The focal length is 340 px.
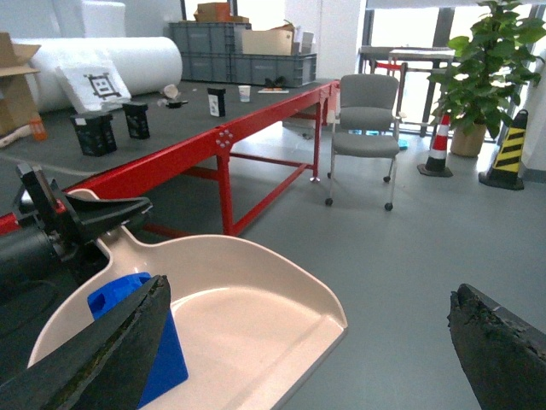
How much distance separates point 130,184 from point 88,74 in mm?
916

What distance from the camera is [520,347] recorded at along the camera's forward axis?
74 mm

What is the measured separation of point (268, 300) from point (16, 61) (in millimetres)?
1547

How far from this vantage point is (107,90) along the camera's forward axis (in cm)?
166.2

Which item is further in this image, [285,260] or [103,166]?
[103,166]

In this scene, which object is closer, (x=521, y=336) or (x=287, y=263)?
(x=521, y=336)

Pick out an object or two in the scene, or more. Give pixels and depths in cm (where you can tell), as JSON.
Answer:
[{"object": "grey chair", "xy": [365, 127]}, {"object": "potted plant", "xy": [490, 67]}, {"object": "red-framed table", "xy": [212, 127], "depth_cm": 142.0}]

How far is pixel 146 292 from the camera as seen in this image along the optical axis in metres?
0.09

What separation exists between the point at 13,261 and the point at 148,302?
0.28 meters

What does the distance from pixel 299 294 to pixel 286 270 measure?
0.03 meters

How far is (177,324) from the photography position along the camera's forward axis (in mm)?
307

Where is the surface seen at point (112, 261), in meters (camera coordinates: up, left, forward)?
(-0.043, 0.145, 0.297)

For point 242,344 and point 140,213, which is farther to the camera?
point 140,213

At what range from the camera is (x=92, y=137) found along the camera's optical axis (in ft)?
3.52

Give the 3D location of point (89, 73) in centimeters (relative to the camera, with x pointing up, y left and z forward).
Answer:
(65.6, 89.3, 159.7)

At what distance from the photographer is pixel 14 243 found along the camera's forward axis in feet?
0.95

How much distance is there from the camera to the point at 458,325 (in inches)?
3.83

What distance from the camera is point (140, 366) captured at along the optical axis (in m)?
0.08
